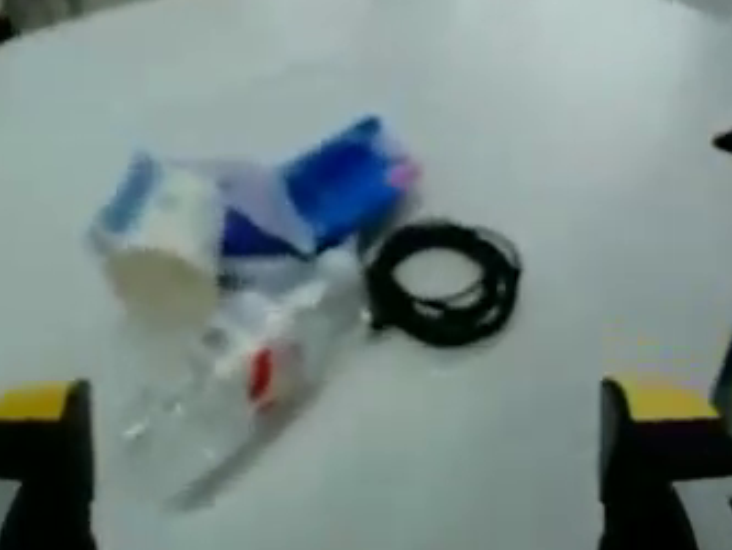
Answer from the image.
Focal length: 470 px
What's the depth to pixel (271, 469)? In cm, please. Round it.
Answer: 24cm
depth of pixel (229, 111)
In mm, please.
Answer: 484mm
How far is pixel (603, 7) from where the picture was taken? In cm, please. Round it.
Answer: 100cm
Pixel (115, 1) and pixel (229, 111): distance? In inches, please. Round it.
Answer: 109in
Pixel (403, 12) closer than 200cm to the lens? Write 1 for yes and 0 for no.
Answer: 1
